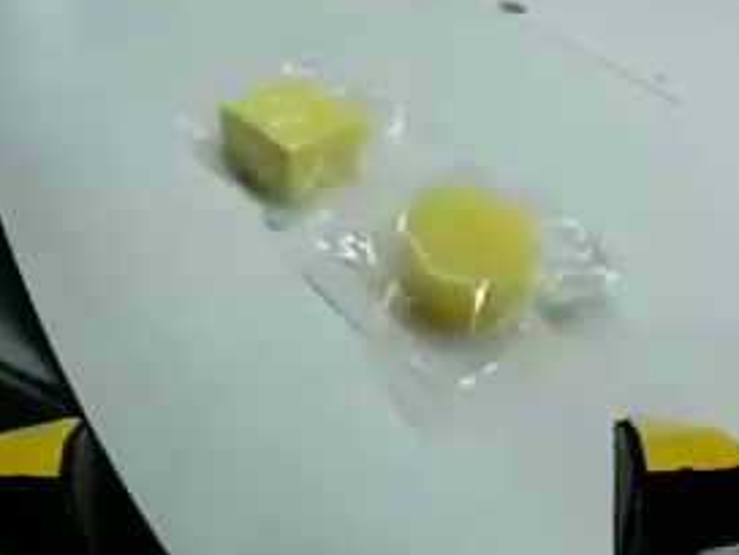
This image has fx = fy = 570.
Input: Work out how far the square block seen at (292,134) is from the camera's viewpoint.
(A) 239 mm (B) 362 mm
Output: (B) 362 mm
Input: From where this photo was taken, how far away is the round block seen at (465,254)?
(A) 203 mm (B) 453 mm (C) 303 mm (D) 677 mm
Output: (C) 303 mm
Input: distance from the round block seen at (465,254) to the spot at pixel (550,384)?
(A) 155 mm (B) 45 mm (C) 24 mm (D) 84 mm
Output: (D) 84 mm
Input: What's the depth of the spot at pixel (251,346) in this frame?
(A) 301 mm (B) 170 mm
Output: (A) 301 mm
